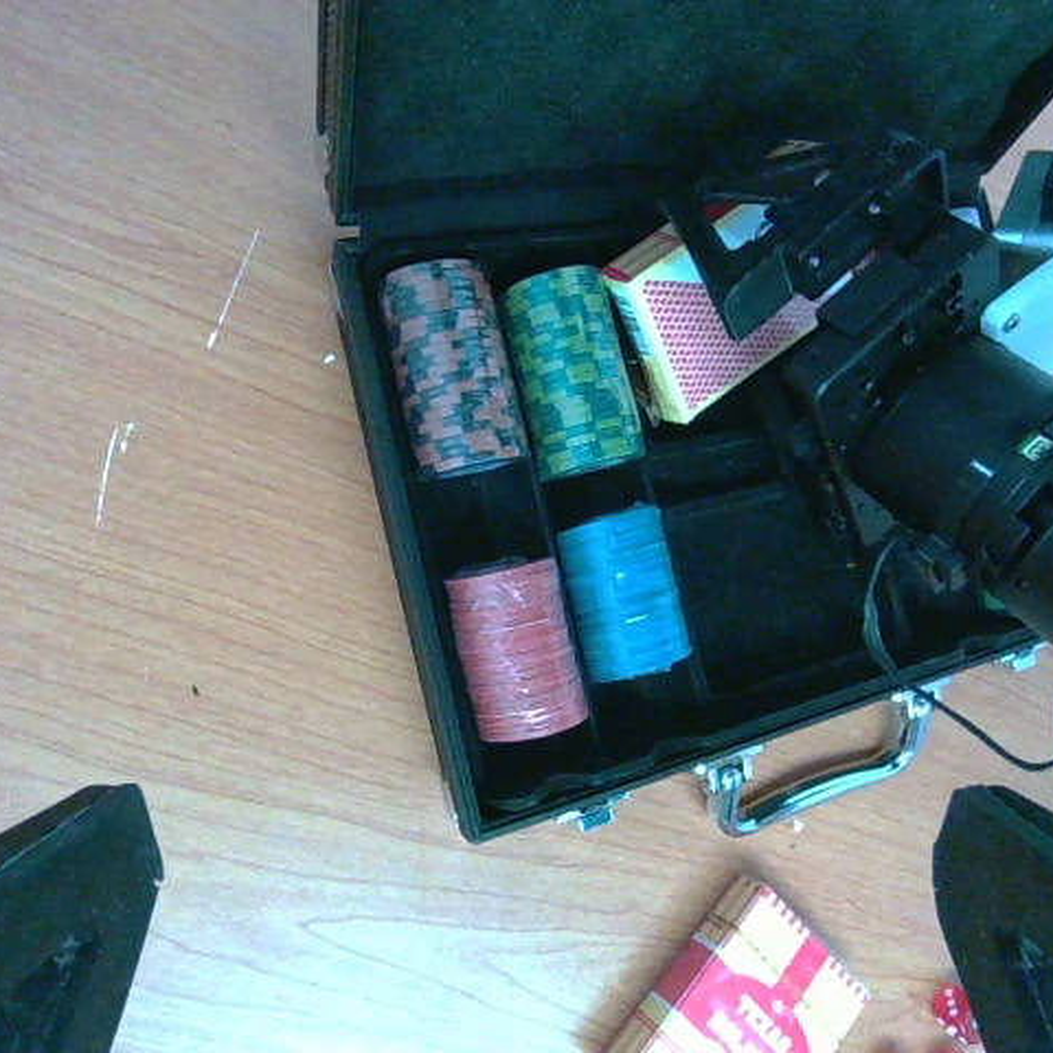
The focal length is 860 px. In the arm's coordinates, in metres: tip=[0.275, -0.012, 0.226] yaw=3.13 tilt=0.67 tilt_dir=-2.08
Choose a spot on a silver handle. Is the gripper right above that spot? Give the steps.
Silver handle: pixel (727, 777)
Going straight down, the gripper lands at: (327, 717)
Offset right in the picture ~ 0.140 m
Offset up in the picture ~ -0.023 m
Picture right, in the arm's axes = (cos(yaw), sin(yaw)) = (cos(3.13), sin(3.13)) = (-1.000, 0.012)
Picture up, in the arm's axes = (-sin(yaw), cos(yaw)) = (-0.012, -1.000)
Move = offset right * picture right + offset up * picture up = 0.140 * (-1.000, 0.012) + (-0.023) * (-0.012, -1.000) = (-0.140, 0.025) m
New position = tip + move = (0.275, -0.012) + (-0.140, 0.025) = (0.135, 0.013) m
Length of the move = sqrt((-0.140)**2 + 0.025**2) = 0.142 m
Lined up (within 0.02 m)? 0.142 >= 0.02, so no
